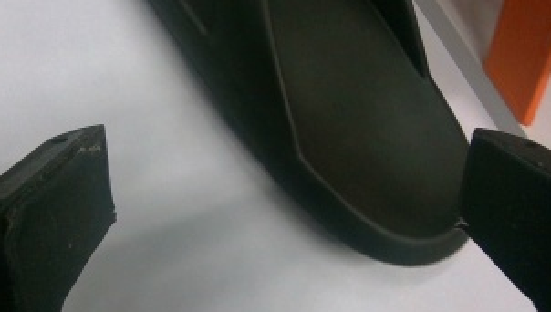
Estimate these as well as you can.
Prompt: Locate an orange rack leg with one point. If something is missing from the image, reply N/A.
Response: (546, 22)

